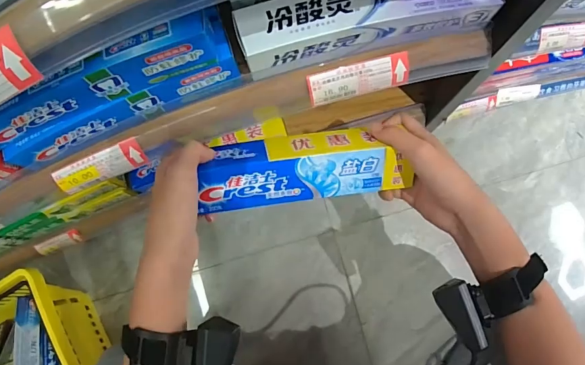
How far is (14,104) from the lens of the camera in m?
0.25

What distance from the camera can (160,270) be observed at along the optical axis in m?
0.31

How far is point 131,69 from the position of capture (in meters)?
0.27

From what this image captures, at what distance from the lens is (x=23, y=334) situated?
1.598ft

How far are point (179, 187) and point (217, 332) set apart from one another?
0.393 ft

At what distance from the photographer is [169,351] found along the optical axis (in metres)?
0.30

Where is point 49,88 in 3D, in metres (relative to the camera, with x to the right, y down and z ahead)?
(-0.170, -0.071, 0.253)

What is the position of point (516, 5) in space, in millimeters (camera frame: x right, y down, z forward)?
(193, -163, 303)

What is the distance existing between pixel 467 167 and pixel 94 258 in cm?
68.1

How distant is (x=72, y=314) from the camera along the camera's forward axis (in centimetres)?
55.8

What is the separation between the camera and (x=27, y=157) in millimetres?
314

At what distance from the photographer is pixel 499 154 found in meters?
0.69

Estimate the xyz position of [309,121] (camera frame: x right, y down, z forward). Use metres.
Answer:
(0.024, -0.088, 0.591)

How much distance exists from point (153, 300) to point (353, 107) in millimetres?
400

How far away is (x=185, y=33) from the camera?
0.832ft
